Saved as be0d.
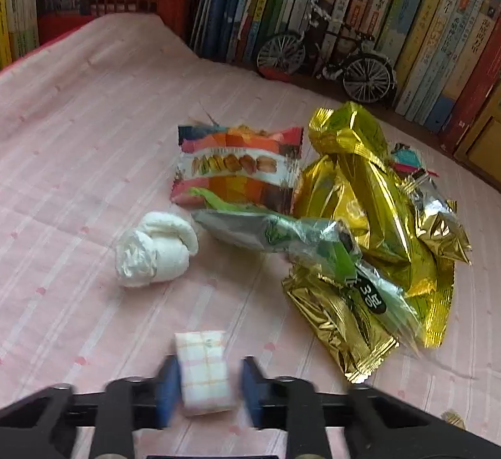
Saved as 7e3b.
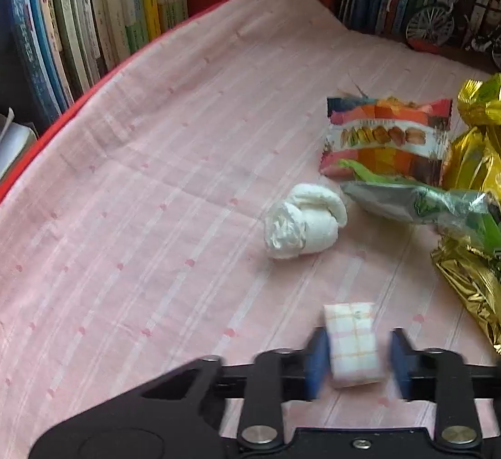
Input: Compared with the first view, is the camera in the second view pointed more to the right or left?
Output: left
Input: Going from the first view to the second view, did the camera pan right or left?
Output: left
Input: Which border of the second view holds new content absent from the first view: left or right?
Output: left
